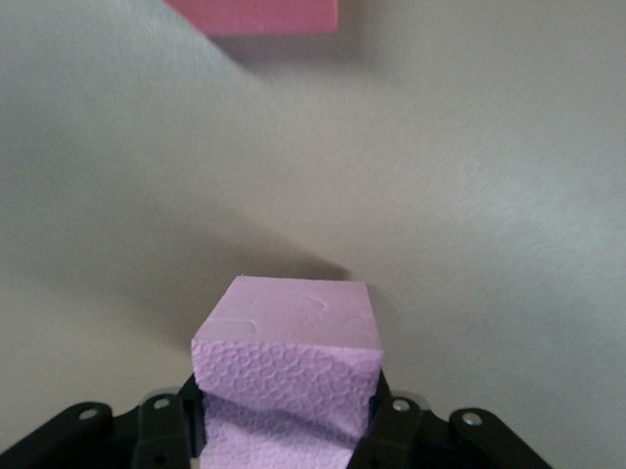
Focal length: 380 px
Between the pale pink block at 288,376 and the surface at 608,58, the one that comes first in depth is the pale pink block at 288,376.
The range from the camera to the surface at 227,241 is 189 mm.
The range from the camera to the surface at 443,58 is 163 mm.
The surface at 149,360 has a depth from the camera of 207 mm.
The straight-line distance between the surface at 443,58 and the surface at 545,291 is 120 mm.
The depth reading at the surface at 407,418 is 108 mm.
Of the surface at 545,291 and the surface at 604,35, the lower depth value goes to the surface at 604,35.
